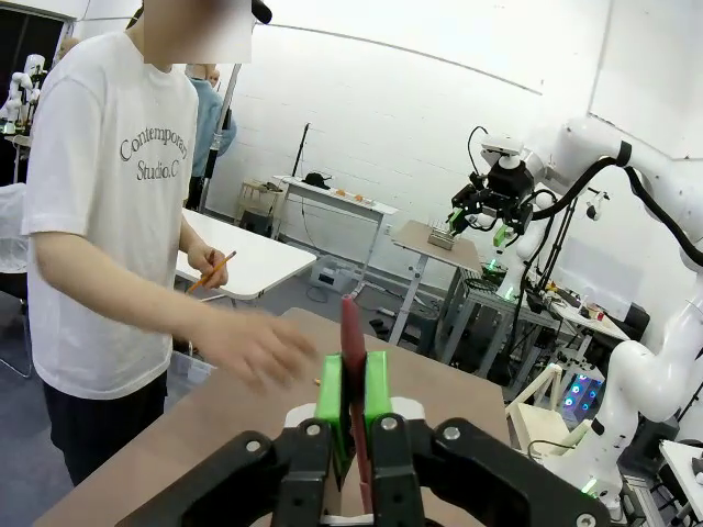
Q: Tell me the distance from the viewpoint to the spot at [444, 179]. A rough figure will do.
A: The spot at [444, 179] appears at a camera distance of 13 feet.
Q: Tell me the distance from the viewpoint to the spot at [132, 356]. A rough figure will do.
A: The spot at [132, 356] appears at a camera distance of 2 feet.
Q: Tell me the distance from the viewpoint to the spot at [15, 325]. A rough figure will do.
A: The spot at [15, 325] appears at a camera distance of 6 feet.
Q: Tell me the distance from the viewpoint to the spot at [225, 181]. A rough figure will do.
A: The spot at [225, 181] appears at a camera distance of 15 feet.
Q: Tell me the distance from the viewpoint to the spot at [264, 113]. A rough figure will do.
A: The spot at [264, 113] appears at a camera distance of 14 feet.
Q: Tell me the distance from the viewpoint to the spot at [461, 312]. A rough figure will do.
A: The spot at [461, 312] appears at a camera distance of 8 feet.
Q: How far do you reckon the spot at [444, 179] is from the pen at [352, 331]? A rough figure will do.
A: The estimated distance from the pen at [352, 331] to the spot at [444, 179] is 14 feet.
